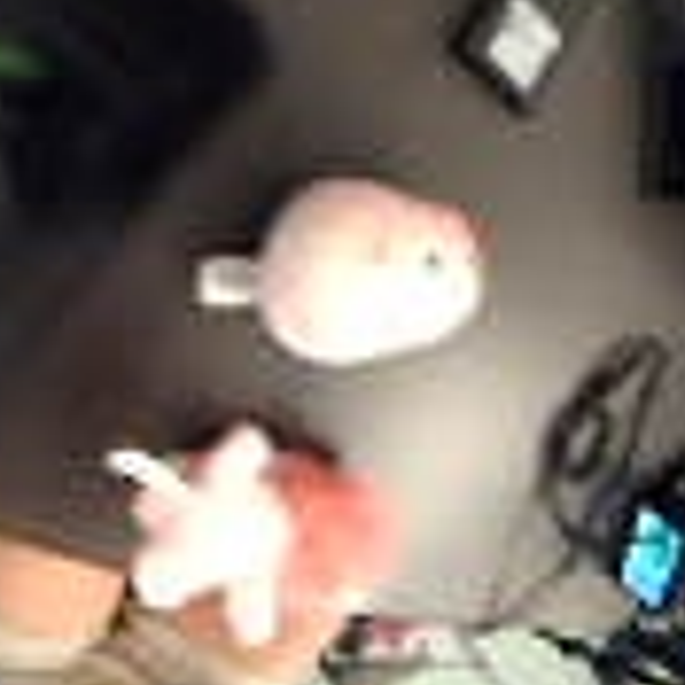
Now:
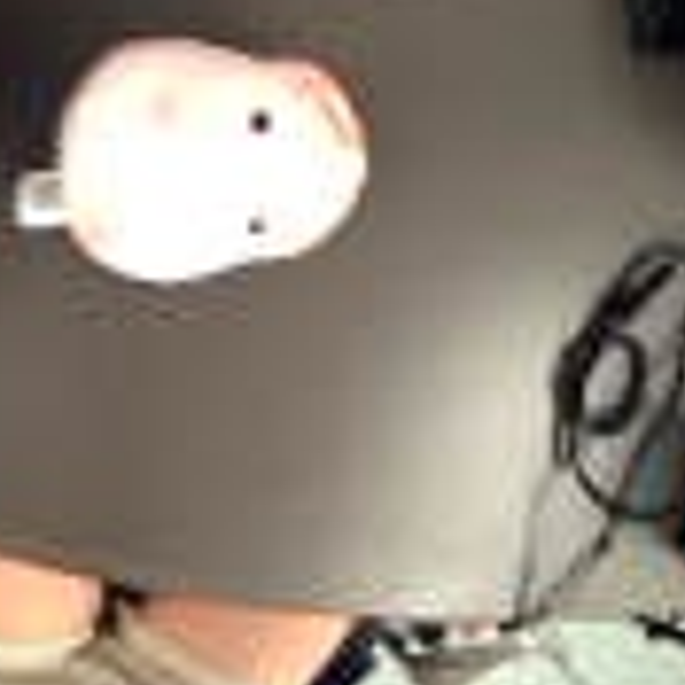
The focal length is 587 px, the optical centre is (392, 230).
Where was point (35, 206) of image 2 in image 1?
[219, 287]
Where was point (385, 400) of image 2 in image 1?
[429, 444]
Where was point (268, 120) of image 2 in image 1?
[437, 259]
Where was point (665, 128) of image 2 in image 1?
[651, 250]
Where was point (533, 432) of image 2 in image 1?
[524, 475]
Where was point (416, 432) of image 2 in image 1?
[445, 469]
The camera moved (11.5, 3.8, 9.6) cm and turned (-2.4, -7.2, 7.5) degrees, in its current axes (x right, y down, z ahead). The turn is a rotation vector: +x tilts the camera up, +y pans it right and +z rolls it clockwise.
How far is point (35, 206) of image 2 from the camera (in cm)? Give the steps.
Same point in image 1: (219, 287)
Lens distortion: too large to triangulate
Depth ≈ 25.5 cm
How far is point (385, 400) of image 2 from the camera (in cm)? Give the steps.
Same point in image 1: (429, 444)
Lens distortion: too large to triangulate
Depth ≈ 37.0 cm
